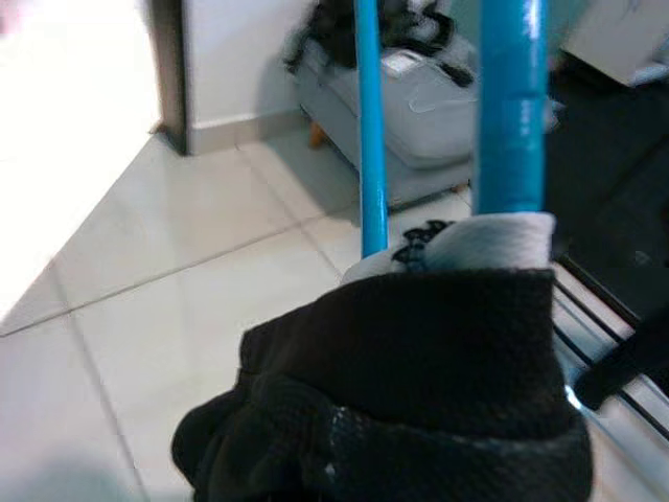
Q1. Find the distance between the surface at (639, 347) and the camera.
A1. Maybe 33.9 in.

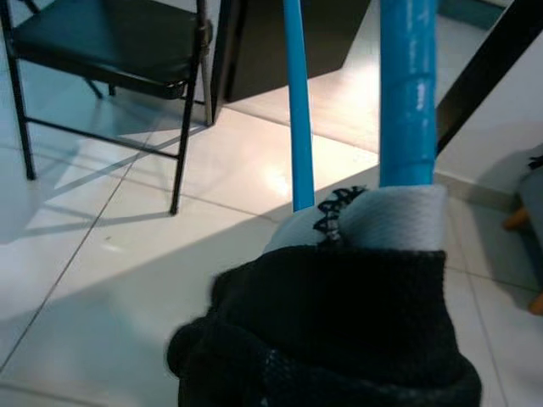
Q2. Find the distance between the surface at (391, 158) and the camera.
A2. Maybe 2.9 in.

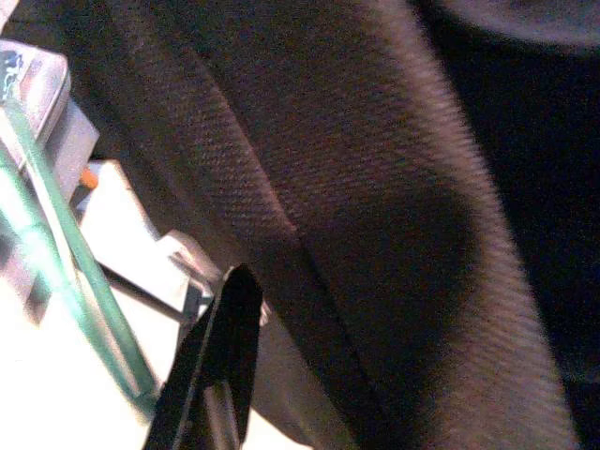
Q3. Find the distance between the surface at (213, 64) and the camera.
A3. Maybe 2.7 in.

